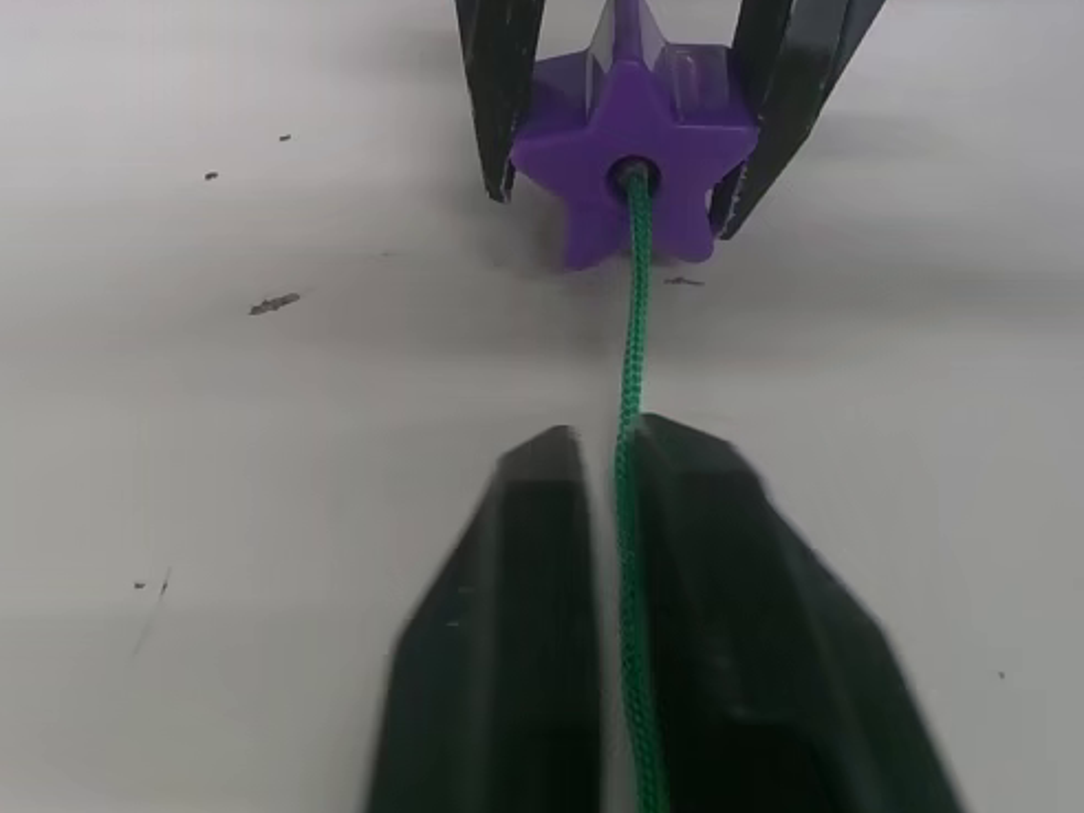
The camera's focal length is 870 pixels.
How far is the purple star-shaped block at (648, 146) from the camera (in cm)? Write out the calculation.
Physical size ~ 2.7 cm
Edge pixels: (534, 100), (723, 176)
Size in pixels = sqrt((723 - 534)**2 + (176 - 100)**2) = 204 px
Distance from the camera = focal length * physical size / size in pixels = 870 * 2.7 / 204 = 11.5 cm
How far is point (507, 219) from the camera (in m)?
0.146
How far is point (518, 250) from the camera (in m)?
0.142
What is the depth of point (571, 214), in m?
0.123
